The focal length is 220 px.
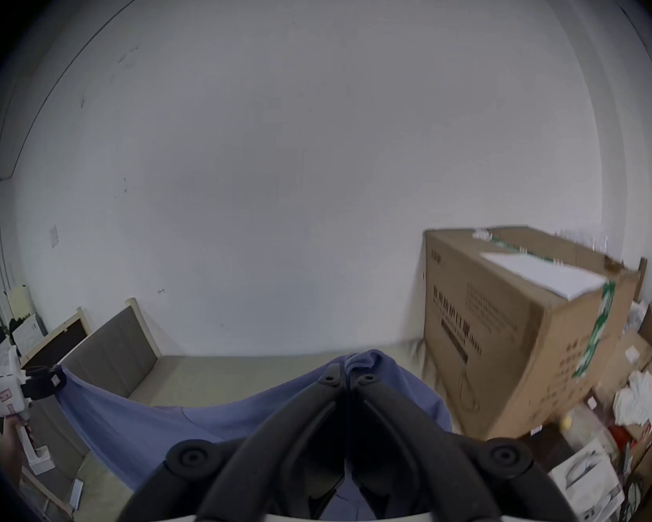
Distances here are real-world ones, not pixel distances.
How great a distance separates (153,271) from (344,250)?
947 mm

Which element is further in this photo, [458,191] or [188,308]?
[188,308]

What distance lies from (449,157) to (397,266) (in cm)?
47.8

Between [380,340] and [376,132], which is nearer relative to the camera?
[376,132]

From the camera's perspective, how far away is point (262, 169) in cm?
76.7

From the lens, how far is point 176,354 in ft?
3.45

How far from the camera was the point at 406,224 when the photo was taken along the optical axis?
0.80 m

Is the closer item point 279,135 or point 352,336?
point 279,135

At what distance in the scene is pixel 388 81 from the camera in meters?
0.63

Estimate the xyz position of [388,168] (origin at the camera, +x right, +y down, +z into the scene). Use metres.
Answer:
(0.217, -0.335, 0.740)

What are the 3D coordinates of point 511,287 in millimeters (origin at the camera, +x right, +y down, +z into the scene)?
(349, 46, 323)

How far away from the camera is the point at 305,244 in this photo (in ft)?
2.76

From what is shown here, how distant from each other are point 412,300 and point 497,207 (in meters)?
0.55

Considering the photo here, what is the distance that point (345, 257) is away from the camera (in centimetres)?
84.9

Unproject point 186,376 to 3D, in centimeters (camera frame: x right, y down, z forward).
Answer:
(-69.9, 55.1, 87.0)

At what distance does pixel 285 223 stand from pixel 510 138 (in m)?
1.02

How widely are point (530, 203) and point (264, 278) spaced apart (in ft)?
4.07

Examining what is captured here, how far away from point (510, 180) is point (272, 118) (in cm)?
98.9

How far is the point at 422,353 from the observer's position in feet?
2.74

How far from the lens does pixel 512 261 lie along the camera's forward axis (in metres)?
0.41

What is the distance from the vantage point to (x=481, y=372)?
0.42 meters
